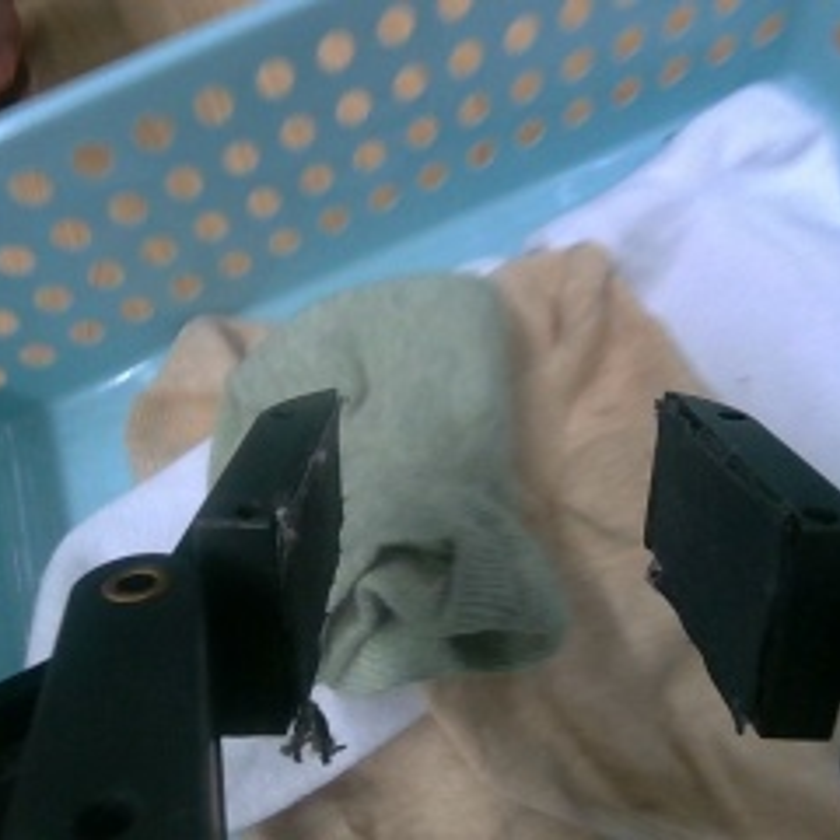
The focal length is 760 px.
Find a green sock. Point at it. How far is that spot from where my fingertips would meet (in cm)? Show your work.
Where the fingertips would meet: at (482, 463), depth ≈ 11.2 cm
Green sock: at (418, 474), depth ≈ 13.8 cm
Ahead = object depth - fingertip depth = 13.8 - 11.2 = 2.6 cm
Right of the fingertips ≈ -1.0 cm
Down from the fingertips ≈ 0.3 cm
Distance = sqrt(ahead^2 + right^2 + down^2) = sqrt(2.6^2 + (-1.0)^2 + 0.3^2) = 2.8 cm
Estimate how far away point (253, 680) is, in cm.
7.6
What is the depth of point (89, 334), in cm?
21.0
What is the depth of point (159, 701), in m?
0.056
